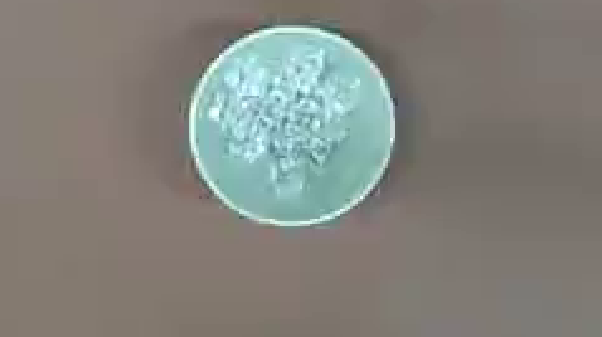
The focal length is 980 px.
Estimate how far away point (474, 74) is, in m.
0.621
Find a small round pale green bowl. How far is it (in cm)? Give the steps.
Pixel: (356, 164)
Endpoints: (190, 125), (394, 125)
Apparent span = 394 - 190 = 204 px
Real span ≈ 12.6 cm
Distance from the camera = focal length · real span / apparent span = 980 · 12.6 / 204 = 60.5 cm
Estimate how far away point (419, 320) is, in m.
0.647
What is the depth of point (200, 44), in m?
0.619
